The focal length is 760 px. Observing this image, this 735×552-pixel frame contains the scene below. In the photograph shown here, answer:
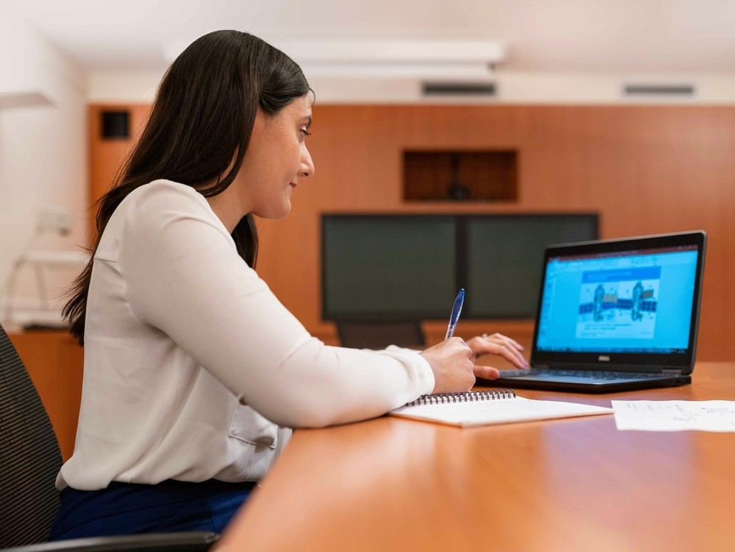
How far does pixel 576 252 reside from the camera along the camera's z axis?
5.37 feet

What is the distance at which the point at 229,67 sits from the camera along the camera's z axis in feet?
3.48

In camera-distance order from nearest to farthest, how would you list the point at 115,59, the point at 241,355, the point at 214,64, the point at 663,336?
the point at 241,355
the point at 214,64
the point at 663,336
the point at 115,59

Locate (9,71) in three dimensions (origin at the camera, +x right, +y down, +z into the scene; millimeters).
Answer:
(-1887, -1078, 4115)

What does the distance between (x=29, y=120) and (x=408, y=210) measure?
2426 millimetres

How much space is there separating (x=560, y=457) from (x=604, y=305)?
907mm

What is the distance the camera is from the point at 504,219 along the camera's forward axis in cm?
534

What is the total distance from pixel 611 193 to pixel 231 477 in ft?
16.0

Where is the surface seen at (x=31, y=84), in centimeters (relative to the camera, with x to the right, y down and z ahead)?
(-190, -108, 440)

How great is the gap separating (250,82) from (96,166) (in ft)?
15.2

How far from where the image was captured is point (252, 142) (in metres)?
1.10

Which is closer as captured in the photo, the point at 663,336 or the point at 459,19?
the point at 663,336

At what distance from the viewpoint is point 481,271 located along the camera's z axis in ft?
17.5

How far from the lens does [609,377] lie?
4.28ft

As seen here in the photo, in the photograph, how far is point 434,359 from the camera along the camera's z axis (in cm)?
103

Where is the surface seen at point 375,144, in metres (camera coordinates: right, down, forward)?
(0.05, -0.91, 5.32)

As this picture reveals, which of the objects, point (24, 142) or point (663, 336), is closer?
point (663, 336)

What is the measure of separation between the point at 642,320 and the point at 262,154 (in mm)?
791

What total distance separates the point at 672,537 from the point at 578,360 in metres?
1.13

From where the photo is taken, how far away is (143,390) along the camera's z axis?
3.09 feet

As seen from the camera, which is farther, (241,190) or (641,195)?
(641,195)

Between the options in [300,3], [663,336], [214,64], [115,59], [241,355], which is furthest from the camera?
[115,59]

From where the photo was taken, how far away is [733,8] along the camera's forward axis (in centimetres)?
418
